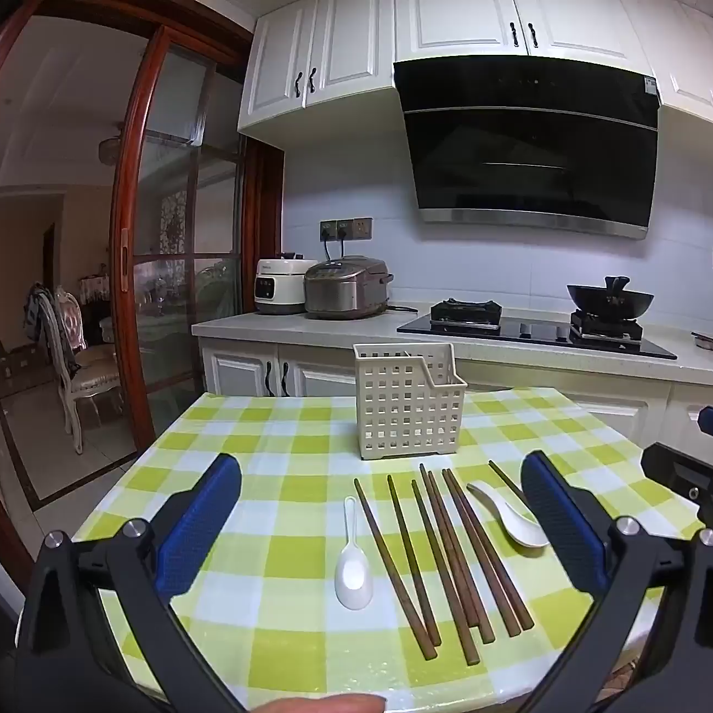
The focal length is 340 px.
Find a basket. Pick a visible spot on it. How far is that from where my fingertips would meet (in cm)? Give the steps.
Where the fingertips would meet: at (381, 449), depth ≈ 13.1 cm
Basket: at (411, 403), depth ≈ 44.2 cm
Forward = object depth − fingertip depth = 44.2 − 13.1 = 31.1 cm
Right of the fingertips ≈ 3.9 cm
Down from the fingertips ≈ 2.1 cm
Total distance = √(forward² + right² + down²) = √(31.1² + 3.9² + 2.1²) = 31.4 cm
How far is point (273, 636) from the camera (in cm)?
18.6
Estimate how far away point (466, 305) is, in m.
1.049
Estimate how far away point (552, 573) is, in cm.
24.1
